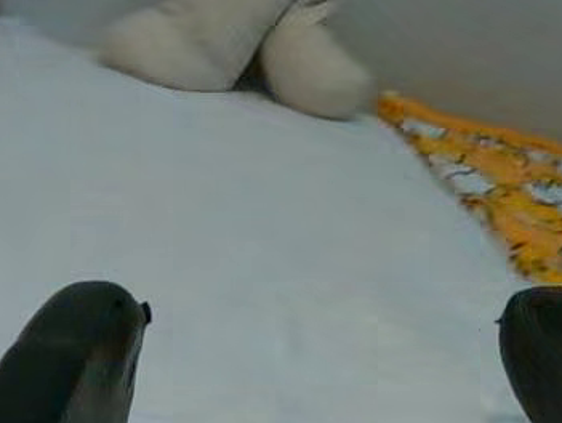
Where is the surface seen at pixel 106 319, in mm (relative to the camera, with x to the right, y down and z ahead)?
(-23, 14, 86)

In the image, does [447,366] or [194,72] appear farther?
[194,72]

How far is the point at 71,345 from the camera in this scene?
0.252ft

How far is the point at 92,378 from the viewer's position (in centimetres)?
7.4

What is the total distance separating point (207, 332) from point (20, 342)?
38.1 cm

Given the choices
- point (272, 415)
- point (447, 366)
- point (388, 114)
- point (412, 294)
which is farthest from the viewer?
point (388, 114)

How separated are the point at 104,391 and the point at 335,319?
44.8 cm

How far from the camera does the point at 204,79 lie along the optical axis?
107.5 cm

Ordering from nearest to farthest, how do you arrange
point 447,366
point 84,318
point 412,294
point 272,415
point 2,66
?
point 84,318 < point 272,415 < point 447,366 < point 412,294 < point 2,66

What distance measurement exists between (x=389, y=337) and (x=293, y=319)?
7.9 cm

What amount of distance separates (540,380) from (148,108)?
84.8 cm

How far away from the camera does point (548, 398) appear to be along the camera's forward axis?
89 millimetres

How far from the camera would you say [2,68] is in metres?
0.889

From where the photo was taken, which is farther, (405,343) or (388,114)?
(388,114)

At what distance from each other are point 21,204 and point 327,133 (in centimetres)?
56.5

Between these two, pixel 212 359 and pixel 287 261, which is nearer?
pixel 212 359

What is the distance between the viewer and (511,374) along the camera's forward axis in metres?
0.101

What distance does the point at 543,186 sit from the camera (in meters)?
1.043

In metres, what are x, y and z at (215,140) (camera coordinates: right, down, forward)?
(-0.086, -0.091, 0.853)

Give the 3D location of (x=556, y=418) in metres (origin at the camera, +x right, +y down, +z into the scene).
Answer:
(0.038, 0.028, 0.087)

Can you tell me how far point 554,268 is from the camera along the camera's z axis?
2.380ft

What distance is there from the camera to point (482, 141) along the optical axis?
122.2 centimetres

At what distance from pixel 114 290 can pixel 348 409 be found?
34.5 cm
